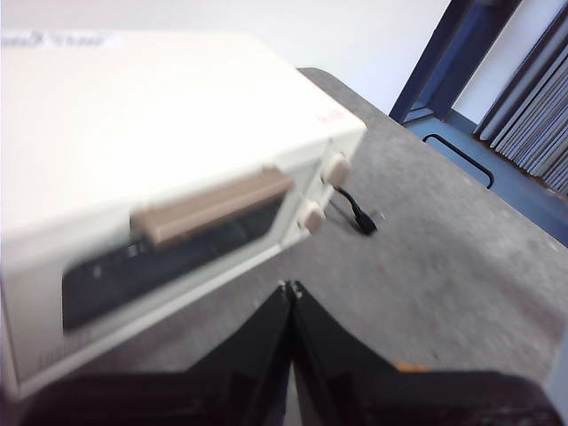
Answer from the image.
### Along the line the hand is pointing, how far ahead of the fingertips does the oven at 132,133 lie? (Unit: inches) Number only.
7.5

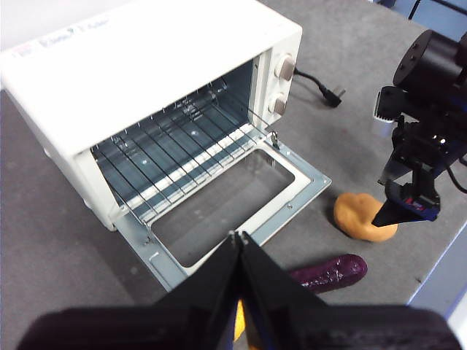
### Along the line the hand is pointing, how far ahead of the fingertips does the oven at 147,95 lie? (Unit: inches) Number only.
11.0

